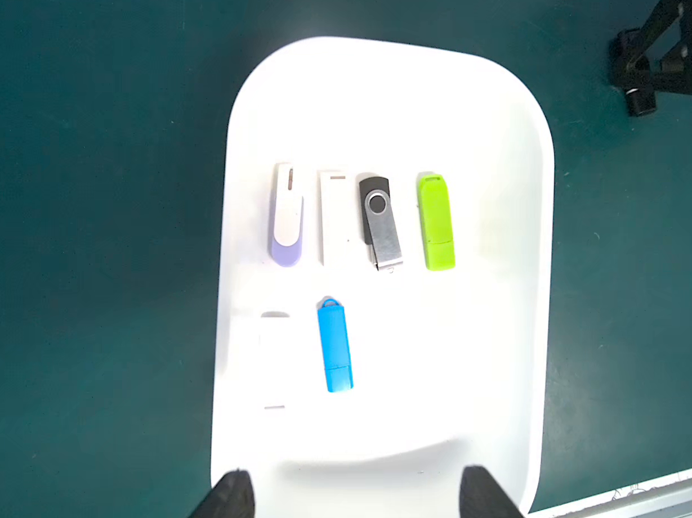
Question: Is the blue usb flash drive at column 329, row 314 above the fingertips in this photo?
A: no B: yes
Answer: B: yes

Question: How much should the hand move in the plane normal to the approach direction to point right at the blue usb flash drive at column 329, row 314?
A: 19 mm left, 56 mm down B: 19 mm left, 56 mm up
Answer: A: 19 mm left, 56 mm down

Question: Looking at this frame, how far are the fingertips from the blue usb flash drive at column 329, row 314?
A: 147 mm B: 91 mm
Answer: A: 147 mm

